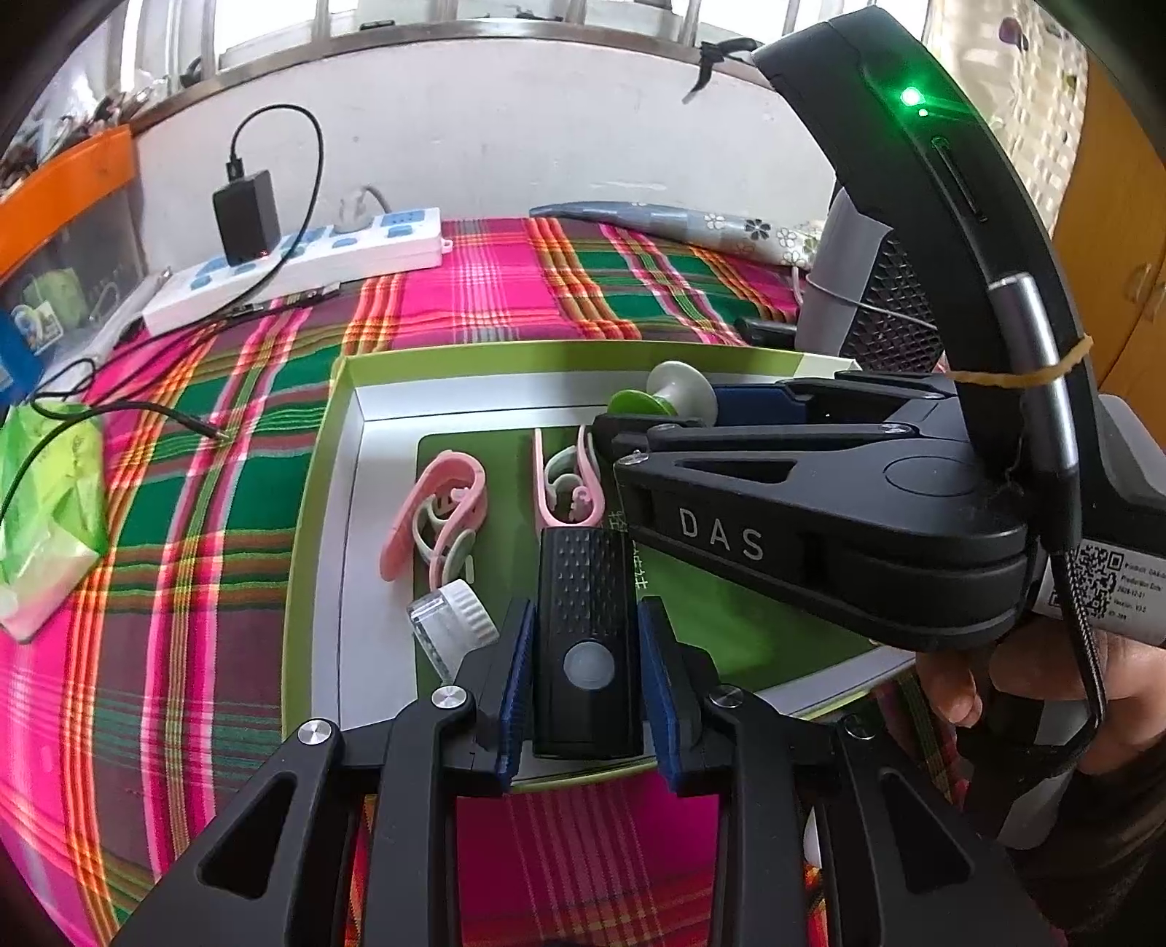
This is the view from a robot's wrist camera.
quick one: x, y, z of the white power strip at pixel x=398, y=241 from the camera in meters? axes x forward, y left, z up.
(0.249, 0.121, 0.170)
quick one: x, y, z of the round button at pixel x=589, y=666 from the camera in meters? axes x forward, y left, z up.
(0.103, -0.002, -0.041)
